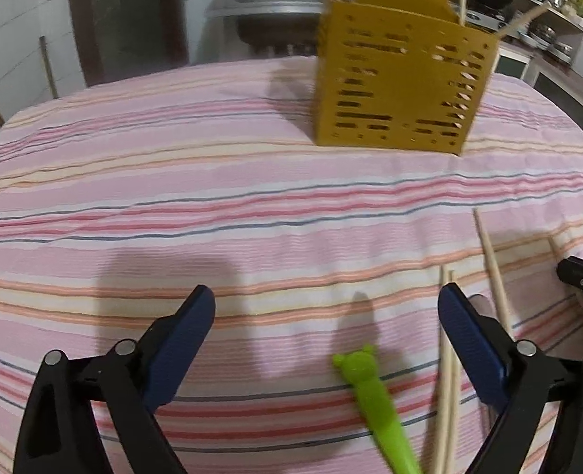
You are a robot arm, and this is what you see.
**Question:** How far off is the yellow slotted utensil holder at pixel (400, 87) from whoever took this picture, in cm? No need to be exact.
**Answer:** 20 centimetres.

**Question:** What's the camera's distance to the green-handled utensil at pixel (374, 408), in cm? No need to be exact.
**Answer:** 12 centimetres.

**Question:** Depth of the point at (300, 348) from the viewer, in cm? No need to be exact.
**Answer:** 15 centimetres.

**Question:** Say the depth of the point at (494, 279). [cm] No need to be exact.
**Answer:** 17 centimetres.

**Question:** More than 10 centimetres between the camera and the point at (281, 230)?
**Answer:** Yes.

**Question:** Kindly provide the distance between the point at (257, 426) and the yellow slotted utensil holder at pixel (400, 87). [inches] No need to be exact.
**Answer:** 10 inches.

